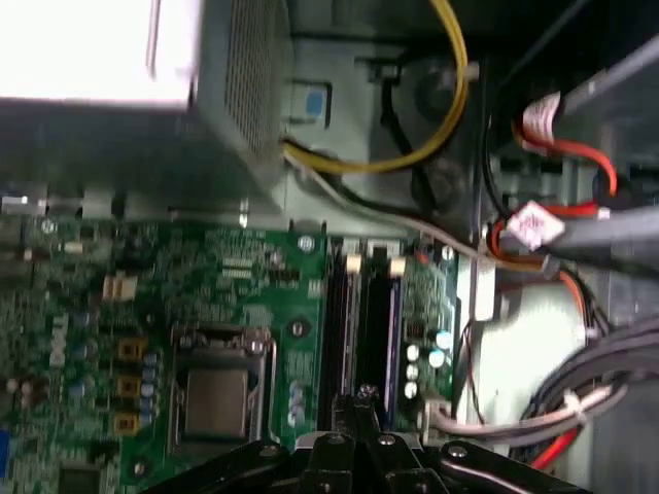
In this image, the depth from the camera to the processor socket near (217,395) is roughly 20.1cm.
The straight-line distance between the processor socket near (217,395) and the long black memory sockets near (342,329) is 7.0cm.
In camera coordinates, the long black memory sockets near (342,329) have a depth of 20.3cm.
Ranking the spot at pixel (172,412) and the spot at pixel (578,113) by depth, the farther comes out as the spot at pixel (172,412).
